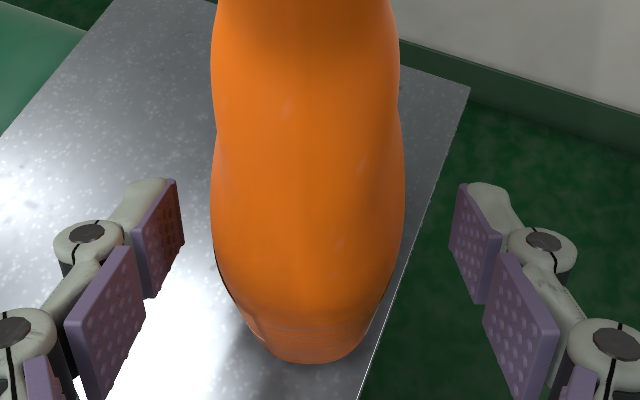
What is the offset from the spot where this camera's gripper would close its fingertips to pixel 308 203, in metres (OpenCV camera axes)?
(-0.001, -0.008, -0.046)

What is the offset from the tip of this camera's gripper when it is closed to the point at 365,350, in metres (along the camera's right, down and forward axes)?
(0.019, 0.049, 0.051)

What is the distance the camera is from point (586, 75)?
1044 millimetres

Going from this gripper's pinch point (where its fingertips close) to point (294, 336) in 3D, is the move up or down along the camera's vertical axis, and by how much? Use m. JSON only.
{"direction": "down", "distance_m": 0.028}

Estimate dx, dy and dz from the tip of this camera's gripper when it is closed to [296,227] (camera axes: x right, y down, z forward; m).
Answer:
(-0.003, -0.004, -0.043)

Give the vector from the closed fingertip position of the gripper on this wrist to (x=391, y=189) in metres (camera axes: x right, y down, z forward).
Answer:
(0.017, -0.011, -0.031)

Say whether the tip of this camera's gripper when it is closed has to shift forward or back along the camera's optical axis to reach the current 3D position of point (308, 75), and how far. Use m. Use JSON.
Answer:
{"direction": "back", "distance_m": 0.062}

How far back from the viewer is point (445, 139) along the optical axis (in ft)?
0.762

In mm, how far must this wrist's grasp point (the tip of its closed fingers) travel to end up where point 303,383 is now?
75

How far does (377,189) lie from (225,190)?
0.103 feet

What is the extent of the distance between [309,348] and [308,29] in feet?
0.355

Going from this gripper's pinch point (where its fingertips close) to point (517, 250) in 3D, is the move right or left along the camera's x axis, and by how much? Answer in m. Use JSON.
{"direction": "right", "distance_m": 0.046}

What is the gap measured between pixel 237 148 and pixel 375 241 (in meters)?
0.037

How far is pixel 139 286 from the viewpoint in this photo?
0.119 metres

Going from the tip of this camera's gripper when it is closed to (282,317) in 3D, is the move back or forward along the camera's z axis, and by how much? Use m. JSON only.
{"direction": "back", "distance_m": 0.022}

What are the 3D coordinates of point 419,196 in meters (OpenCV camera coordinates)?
(0.044, -0.002, 0.219)

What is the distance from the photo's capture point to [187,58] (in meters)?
0.252

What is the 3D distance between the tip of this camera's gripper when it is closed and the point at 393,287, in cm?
7.4

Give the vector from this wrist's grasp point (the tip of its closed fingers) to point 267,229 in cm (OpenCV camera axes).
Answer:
(-0.9, -0.3, -4.1)

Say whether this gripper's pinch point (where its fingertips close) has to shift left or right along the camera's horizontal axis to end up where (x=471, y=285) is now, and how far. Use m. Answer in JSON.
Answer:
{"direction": "right", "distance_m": 0.041}
